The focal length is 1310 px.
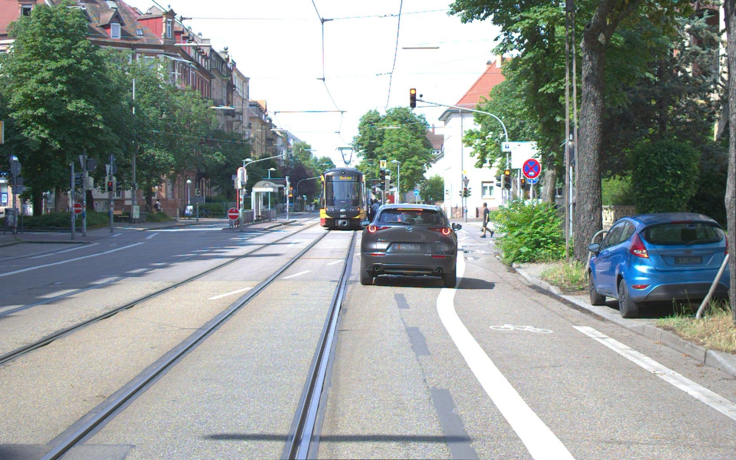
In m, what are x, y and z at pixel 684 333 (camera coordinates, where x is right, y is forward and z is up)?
(3.70, 15.24, -1.25)

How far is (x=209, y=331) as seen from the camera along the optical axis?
50.9 feet

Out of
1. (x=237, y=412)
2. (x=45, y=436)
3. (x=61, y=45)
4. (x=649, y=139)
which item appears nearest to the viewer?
(x=45, y=436)

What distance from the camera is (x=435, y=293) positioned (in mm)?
22541

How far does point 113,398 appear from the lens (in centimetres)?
1013

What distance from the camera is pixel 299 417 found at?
9.26 metres

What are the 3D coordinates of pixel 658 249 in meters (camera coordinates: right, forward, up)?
(4.06, 18.19, -0.33)

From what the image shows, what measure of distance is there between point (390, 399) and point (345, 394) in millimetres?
514

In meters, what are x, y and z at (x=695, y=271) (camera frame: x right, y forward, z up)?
(4.54, 18.08, -0.64)

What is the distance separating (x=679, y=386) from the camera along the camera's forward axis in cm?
1165

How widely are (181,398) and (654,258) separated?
9695 mm

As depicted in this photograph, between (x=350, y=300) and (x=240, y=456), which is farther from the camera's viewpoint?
(x=350, y=300)

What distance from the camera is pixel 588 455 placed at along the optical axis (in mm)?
8158

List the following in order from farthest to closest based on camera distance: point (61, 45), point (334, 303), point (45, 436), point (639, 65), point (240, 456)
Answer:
point (61, 45)
point (639, 65)
point (334, 303)
point (45, 436)
point (240, 456)

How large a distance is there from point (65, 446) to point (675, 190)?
1208 inches

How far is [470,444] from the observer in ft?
27.3

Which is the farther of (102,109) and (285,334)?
(102,109)

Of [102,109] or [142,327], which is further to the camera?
[102,109]

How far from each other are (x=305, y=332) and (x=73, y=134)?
63.8 m

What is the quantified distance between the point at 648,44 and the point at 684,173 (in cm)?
377

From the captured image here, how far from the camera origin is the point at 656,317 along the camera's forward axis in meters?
19.0

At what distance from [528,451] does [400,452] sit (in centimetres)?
84

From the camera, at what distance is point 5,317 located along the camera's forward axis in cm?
1734
